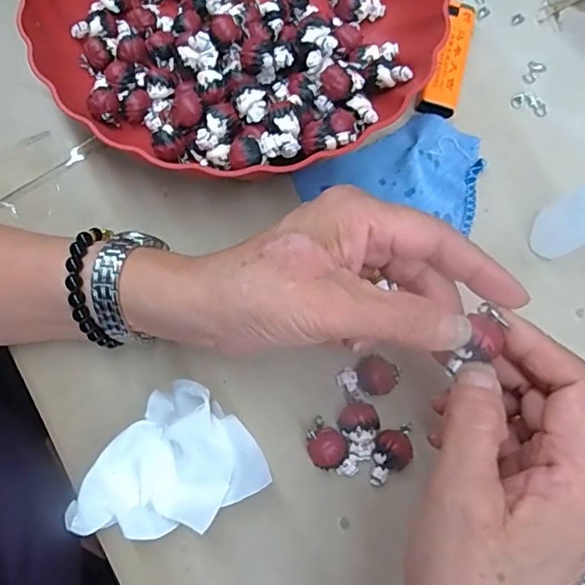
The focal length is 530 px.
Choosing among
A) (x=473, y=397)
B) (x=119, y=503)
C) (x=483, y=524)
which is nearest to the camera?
(x=483, y=524)

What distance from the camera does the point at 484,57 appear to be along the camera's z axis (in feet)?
1.201

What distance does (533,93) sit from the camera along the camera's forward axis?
365 mm

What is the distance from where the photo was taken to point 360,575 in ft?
0.921

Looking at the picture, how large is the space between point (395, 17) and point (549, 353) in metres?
0.240

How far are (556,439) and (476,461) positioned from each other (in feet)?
0.094

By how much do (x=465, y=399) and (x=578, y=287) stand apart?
160 millimetres

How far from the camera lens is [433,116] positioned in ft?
1.131

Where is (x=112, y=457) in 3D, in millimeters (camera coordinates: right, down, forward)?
(-95, 86, 272)

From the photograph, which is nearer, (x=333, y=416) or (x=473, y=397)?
(x=473, y=397)

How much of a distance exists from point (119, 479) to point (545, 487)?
19.3 cm

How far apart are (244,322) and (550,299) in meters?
0.202

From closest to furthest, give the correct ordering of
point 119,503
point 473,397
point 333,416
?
point 473,397 → point 119,503 → point 333,416

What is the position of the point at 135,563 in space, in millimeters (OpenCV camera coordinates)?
(-83, 141, 276)

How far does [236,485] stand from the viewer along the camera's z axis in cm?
26.0

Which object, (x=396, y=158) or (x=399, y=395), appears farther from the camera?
(x=396, y=158)

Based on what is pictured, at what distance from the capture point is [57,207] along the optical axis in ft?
1.020

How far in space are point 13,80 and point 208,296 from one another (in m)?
0.232

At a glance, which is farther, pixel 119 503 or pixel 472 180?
pixel 472 180

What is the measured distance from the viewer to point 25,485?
1.173 ft

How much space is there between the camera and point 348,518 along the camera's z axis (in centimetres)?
28.7

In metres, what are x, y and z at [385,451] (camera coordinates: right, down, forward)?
(0.046, 0.082, 0.289)

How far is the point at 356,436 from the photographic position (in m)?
0.287
